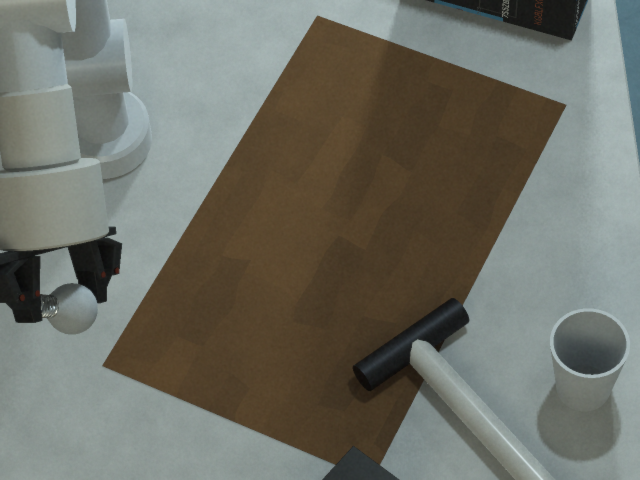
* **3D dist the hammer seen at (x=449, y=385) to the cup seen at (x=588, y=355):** 0.13 metres.
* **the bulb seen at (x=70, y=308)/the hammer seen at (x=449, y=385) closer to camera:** The bulb.
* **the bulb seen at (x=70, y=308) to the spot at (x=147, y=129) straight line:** 0.46 metres.
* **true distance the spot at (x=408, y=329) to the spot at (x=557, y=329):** 0.14 metres.
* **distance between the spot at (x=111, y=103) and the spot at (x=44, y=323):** 0.21 metres.
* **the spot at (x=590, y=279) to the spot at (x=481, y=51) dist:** 0.28 metres.
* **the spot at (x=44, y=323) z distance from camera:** 1.82 metres.
